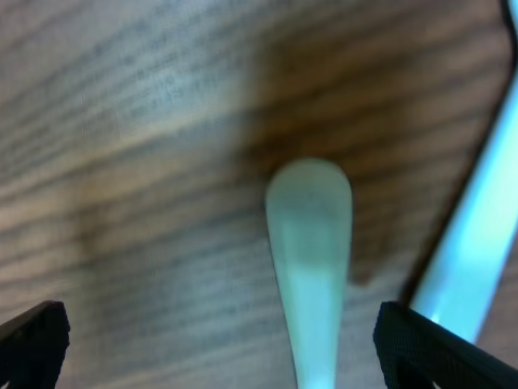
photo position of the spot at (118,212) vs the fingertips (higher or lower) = higher
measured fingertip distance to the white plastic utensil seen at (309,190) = 1.7 in
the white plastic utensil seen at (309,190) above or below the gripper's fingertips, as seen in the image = above
